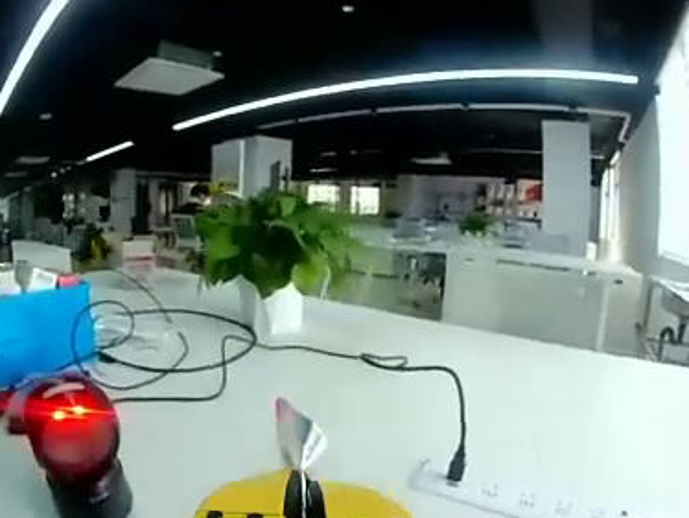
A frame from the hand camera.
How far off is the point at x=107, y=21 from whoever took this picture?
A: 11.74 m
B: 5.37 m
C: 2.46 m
C: 2.46 m
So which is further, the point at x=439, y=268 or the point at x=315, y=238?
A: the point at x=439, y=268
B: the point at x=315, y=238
A: the point at x=439, y=268
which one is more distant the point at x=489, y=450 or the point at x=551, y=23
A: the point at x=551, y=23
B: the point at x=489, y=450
A: the point at x=551, y=23
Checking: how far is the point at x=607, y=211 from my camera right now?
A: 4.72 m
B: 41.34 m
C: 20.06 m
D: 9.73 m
A: 4.72 m
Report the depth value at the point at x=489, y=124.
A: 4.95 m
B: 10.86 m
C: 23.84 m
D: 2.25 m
A: 4.95 m
